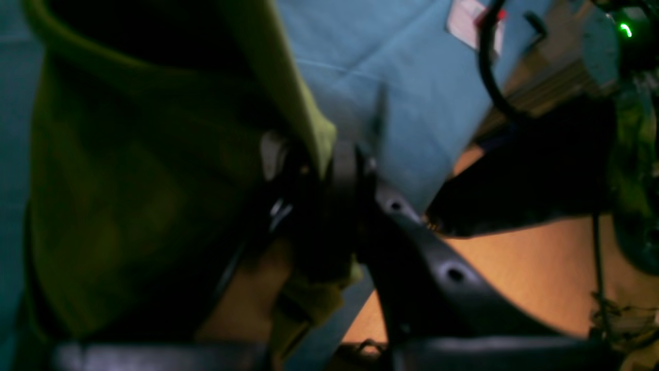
The spot at pixel (x=531, y=230) sits 1.54 m from the camera.
The scene depth at the spot at pixel (x=319, y=26) is 0.32 m.
Between the spot at pixel (x=585, y=277) and the spot at pixel (x=487, y=260), the one lying at greater depth is the spot at pixel (x=585, y=277).
